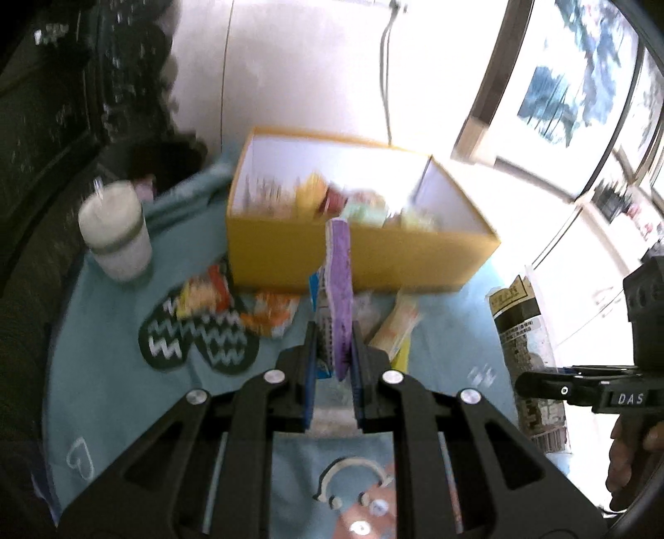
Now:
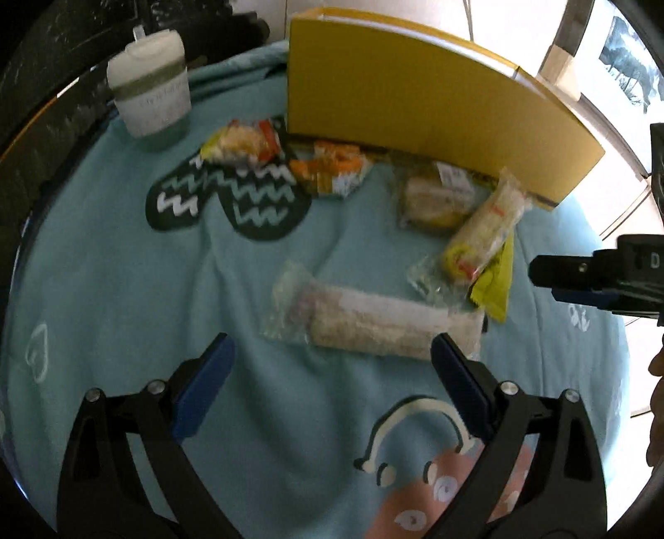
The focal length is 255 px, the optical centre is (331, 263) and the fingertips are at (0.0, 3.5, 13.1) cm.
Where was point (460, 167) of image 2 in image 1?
[367, 290]
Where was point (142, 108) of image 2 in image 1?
[116, 260]
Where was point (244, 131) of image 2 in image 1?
[203, 291]
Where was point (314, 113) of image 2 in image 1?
[251, 274]
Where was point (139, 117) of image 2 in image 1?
[115, 267]
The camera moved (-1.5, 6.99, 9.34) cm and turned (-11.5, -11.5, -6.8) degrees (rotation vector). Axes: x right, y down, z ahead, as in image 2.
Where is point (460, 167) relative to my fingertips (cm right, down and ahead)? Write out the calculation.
Match in image 1: (367, 290)
Lens distortion: too large to triangulate
Depth: about 20.5 cm
Right of the camera: about 12.1 cm
Down from the camera: about -9.0 cm
Offset = (right, down, depth) - fingertips = (12.1, -9.0, 20.5) - (0.0, 3.5, 13.1) = (12.1, -12.5, 7.4) cm
Between the fingers? no
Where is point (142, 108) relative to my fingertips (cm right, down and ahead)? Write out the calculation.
Match in image 1: (116, 260)
Lens distortion: too large to triangulate
Depth: about 15.0 cm
Right of the camera: about -17.0 cm
Down from the camera: about -14.0 cm
Offset = (right, down, depth) - fingertips = (-17.0, -14.0, 15.0) - (0.0, 3.5, 13.1) = (-17.0, -17.5, 1.9) cm
Between the fingers? no
